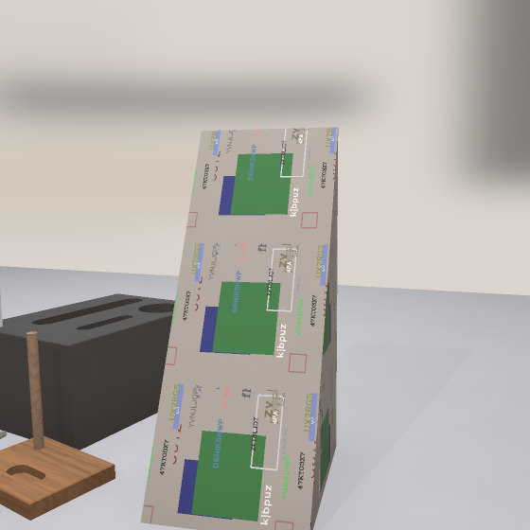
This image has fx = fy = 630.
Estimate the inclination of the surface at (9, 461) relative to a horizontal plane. Approx. 1°
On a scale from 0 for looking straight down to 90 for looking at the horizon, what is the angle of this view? Approx. 82°
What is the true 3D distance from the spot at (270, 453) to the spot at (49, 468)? Approx. 4.7in
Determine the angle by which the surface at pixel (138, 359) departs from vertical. Approx. 0°
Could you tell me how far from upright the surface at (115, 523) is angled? Approx. 90°
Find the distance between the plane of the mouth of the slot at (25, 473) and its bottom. Approx. 0.2in
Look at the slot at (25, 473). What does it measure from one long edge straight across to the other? Approx. 0.4in
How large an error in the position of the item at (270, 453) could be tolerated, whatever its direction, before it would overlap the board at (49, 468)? Approx. 1.2in
